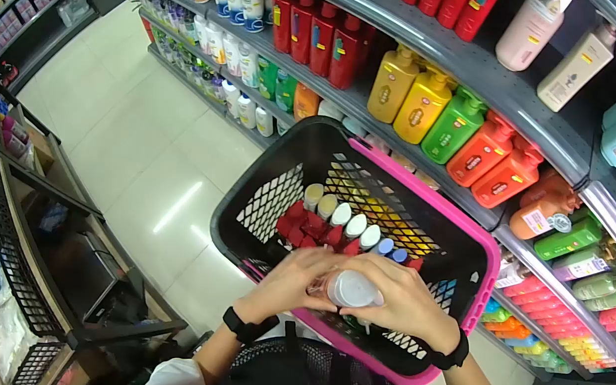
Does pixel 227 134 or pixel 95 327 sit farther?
pixel 227 134

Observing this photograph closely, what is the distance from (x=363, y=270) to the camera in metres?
0.329

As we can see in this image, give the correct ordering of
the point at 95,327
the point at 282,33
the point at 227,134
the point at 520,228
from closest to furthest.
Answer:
the point at 520,228 → the point at 282,33 → the point at 95,327 → the point at 227,134

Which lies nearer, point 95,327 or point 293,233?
point 293,233

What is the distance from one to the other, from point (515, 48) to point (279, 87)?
0.815 metres

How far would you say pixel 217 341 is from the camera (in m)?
0.383

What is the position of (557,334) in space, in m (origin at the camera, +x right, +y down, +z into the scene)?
(0.977, 0.578, 0.797)

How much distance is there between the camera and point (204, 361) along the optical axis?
0.367 metres

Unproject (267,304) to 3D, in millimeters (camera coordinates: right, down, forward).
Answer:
(-59, 162, 418)

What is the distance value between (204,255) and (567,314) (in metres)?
1.629

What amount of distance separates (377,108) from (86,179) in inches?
84.42

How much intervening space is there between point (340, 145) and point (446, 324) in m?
0.458

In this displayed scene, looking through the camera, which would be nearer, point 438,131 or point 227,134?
point 438,131

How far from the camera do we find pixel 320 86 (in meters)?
0.856

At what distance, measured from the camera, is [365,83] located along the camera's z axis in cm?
81.7

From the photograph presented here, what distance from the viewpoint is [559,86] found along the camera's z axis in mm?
386

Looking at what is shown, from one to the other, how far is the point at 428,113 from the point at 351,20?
0.286m

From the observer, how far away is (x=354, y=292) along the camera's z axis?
1.143 feet

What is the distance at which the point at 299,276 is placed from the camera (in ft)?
1.424

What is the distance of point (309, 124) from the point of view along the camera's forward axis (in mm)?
621

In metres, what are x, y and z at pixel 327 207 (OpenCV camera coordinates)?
(0.053, 0.041, 0.839)

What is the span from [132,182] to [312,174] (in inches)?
61.35

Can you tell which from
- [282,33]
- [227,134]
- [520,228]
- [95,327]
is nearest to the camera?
[520,228]
